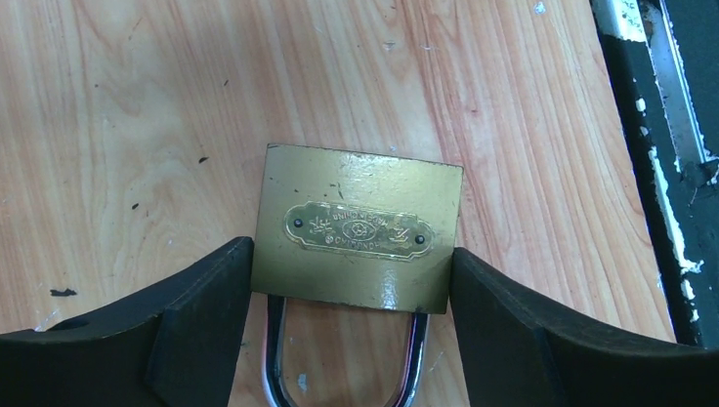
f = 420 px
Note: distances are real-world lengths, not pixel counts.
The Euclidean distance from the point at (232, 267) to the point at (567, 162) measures 0.123 m.
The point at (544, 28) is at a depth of 0.157 m.
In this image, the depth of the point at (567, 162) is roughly 0.156 m.
